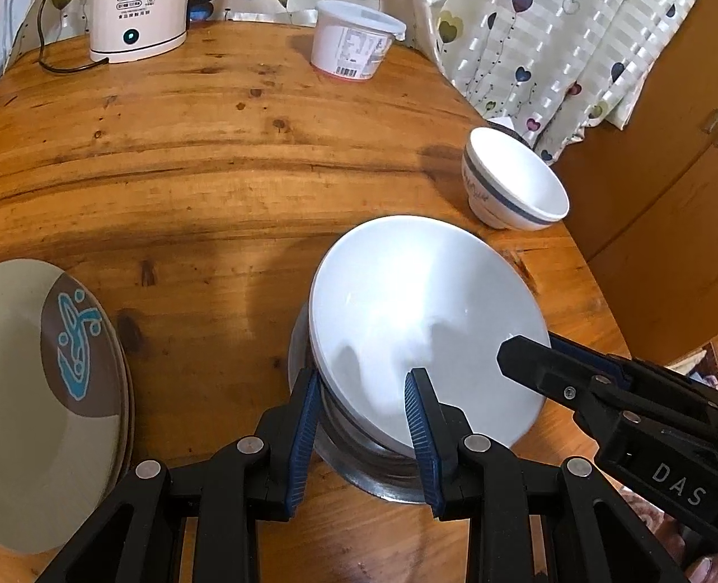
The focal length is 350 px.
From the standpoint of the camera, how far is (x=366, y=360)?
6.32 inches

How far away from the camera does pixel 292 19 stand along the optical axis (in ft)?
1.510

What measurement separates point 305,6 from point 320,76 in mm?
272

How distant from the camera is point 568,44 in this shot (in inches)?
22.68

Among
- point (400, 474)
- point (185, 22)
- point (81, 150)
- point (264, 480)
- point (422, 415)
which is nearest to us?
point (264, 480)

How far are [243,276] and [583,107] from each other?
966 mm

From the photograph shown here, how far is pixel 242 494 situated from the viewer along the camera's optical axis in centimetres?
6.1

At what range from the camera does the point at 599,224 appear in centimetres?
82.5

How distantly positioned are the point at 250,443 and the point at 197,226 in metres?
0.170

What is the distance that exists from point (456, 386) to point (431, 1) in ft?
1.980

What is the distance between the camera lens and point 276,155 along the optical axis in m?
0.261

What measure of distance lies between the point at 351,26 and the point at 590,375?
0.399 m

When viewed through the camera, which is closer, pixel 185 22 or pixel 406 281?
pixel 406 281

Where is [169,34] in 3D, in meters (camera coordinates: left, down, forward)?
(0.241, -0.326, 0.295)

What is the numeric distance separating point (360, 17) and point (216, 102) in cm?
21.5

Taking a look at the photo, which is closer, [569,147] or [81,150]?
[81,150]

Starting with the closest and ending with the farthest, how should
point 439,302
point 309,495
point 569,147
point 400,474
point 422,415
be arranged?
point 422,415
point 400,474
point 309,495
point 439,302
point 569,147

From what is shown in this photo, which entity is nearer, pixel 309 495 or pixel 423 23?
pixel 309 495

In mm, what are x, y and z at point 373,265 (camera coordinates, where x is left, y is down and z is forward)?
(-7, -12, 159)

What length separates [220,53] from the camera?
13.29 inches

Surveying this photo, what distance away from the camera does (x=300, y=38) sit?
42.7 centimetres

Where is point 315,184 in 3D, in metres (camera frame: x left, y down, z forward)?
(0.034, -0.083, 0.258)

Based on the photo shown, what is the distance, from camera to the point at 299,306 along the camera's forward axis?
202 millimetres
